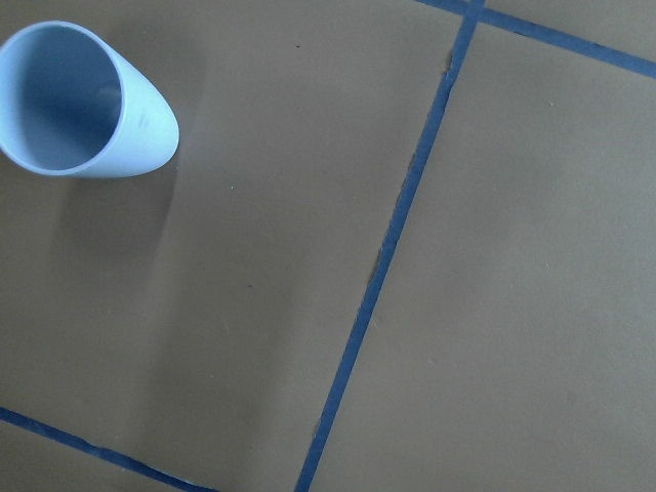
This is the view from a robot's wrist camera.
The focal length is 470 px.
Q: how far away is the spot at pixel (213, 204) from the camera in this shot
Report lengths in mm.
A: It's about 348 mm away.
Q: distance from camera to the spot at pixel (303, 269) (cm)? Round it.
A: Looks like 35 cm.
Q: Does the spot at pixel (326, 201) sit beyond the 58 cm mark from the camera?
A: no
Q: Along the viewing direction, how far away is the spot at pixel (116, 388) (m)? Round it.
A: The depth is 0.36 m.
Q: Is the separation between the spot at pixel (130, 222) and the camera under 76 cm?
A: yes
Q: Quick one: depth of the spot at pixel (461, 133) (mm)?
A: It's roughly 334 mm from the lens.
